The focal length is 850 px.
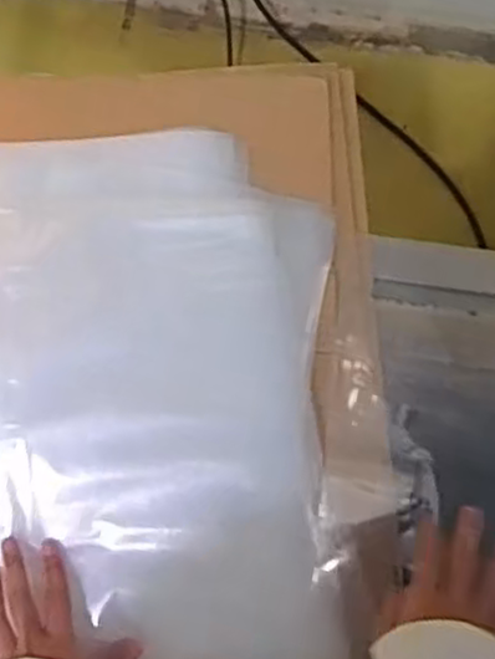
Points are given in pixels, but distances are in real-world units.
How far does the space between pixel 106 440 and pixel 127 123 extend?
11.09 inches

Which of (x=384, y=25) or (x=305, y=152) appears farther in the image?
(x=384, y=25)

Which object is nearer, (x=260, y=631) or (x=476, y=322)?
(x=260, y=631)

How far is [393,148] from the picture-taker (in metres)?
1.520

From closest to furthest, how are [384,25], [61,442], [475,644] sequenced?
[475,644]
[61,442]
[384,25]

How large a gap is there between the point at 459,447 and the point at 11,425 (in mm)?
365

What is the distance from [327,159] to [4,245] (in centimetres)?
29.2

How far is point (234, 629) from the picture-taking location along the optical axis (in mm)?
675

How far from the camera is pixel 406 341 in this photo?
2.419 ft

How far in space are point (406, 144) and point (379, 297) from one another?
85.4 cm

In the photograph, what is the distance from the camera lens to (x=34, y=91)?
724 mm

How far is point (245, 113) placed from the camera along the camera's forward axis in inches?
29.81

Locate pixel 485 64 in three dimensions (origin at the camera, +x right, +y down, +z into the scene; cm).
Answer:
(44.9, -50.1, 157.8)

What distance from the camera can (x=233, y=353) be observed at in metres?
0.709

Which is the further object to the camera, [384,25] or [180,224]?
[384,25]

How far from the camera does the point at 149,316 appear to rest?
0.706m

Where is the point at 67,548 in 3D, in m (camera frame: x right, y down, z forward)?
(-0.138, 0.165, 0.668)

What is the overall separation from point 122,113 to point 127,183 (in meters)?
0.081

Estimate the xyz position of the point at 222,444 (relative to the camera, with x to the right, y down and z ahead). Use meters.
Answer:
(-0.021, 0.091, 0.701)

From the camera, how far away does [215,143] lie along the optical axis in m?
0.734

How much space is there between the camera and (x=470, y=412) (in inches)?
28.91

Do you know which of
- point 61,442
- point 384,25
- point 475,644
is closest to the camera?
point 475,644

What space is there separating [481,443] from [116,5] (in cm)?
122.5
